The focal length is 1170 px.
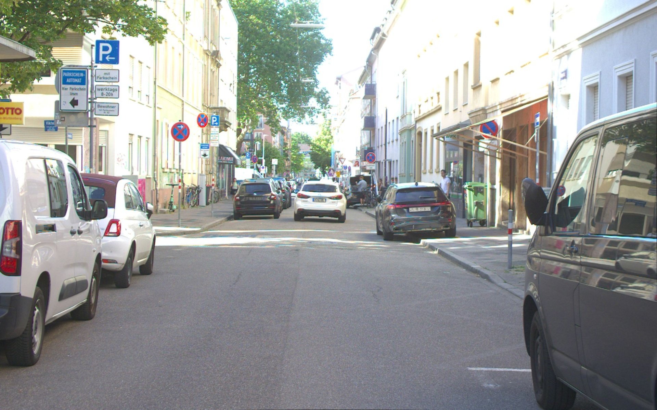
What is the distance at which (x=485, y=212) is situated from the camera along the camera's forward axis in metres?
35.0

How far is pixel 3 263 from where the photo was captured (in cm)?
868

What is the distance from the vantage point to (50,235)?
925 cm

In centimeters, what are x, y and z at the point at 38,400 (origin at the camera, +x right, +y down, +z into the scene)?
(-196, 135, 799)

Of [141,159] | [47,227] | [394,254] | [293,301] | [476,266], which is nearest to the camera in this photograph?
[47,227]

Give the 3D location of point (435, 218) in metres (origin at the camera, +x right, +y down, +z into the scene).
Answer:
(2.71, 0.42, 29.07)

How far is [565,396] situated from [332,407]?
1.53 m

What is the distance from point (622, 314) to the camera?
18.8 ft

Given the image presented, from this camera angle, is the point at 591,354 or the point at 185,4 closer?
the point at 591,354

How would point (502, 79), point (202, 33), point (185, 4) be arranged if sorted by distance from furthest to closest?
1. point (202, 33)
2. point (185, 4)
3. point (502, 79)

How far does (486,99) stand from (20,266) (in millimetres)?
31218

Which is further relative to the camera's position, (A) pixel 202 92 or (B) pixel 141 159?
(A) pixel 202 92

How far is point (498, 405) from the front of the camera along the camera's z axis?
8.14m

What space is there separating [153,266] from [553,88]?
44.0ft

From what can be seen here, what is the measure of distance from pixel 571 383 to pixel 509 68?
29.8 m

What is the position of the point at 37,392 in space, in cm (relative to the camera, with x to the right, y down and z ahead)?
(-204, 135, 829)

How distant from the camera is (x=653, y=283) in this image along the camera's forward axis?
5147 mm

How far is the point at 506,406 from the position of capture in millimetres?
8095

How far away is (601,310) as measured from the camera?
6.01 metres

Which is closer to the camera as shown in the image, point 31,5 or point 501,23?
point 31,5

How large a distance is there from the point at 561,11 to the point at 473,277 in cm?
1022

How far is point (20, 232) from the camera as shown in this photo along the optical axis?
8.75m

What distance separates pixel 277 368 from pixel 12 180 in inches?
99.1
